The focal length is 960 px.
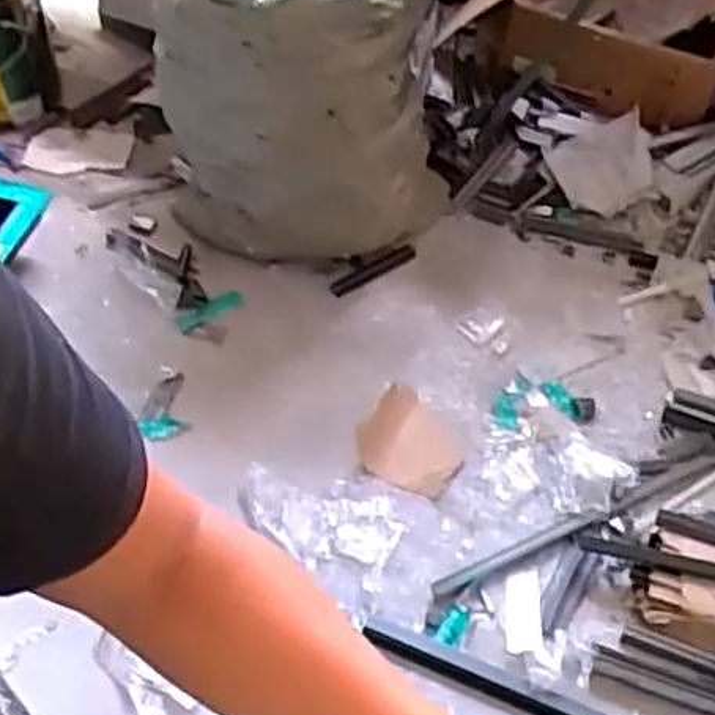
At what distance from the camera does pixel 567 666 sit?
145.0 cm

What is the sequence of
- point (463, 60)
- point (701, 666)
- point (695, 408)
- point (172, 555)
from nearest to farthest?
point (172, 555) < point (701, 666) < point (695, 408) < point (463, 60)

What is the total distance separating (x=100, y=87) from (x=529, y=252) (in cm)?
110.3

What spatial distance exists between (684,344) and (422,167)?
2.185 feet

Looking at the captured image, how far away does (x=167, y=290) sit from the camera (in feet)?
6.24

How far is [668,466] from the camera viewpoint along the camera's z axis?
170.0 centimetres

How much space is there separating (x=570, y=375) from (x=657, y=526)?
14.61 inches

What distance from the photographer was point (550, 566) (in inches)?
62.72

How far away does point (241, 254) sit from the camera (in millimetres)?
1977

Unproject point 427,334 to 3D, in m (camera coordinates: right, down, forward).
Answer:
(0.139, -0.045, 1.893)

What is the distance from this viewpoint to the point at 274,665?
1.423 feet

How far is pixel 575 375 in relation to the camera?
72.41 inches

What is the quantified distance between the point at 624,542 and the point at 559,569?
0.398 feet

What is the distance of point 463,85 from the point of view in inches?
92.57

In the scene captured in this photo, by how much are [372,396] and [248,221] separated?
0.42 meters

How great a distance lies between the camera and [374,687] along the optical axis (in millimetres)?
431

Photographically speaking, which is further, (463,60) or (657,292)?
(463,60)

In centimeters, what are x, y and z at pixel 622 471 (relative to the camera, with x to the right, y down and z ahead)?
(46.2, 19.9, 163.7)

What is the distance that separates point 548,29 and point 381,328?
0.85 metres

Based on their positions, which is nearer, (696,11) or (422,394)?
(422,394)

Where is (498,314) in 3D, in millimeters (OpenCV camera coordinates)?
(287, -88, 1937)

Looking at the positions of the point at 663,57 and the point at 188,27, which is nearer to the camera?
the point at 188,27

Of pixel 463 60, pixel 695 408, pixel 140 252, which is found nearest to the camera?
pixel 695 408
